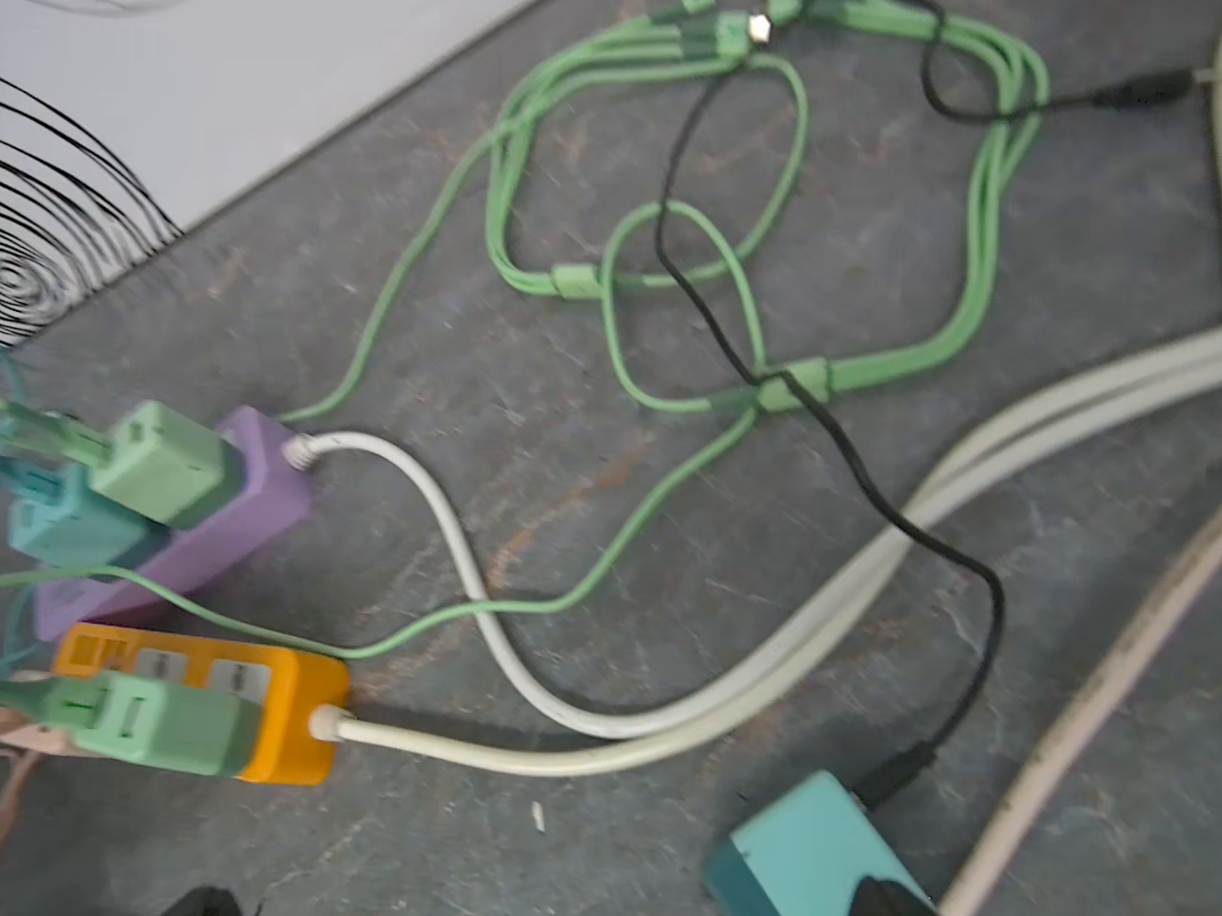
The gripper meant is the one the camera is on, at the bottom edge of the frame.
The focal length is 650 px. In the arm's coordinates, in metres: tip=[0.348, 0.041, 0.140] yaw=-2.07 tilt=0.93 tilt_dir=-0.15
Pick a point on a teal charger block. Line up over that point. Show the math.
Teal charger block: pixel (786, 872)
Going straight down, the gripper lands at: (710, 864)
Error right in the image ≈ 0.025 m
Error up in the image ≈ 0.000 m
Image right, in the arm's axes = (cos(yaw), sin(yaw)) = (cos(-2.07), sin(-2.07)) = (-0.479, -0.878)
Image up, in the arm's axes = (-sin(yaw), cos(yaw)) = (0.878, -0.479)
Move = error right × image right + error up × image up = 0.025 × (-0.479, -0.878) + 0.000 × (0.878, -0.479) = (-0.012, -0.022) m
New position = tip + move = (0.348, 0.041) + (-0.012, -0.022) = (0.336, 0.019) m
Distance to move = √((-0.012)² + (-0.022)²) = 0.025 m
Lined up to begin with (within 0.02 m)? 0.025 ≥ 0.02, so no
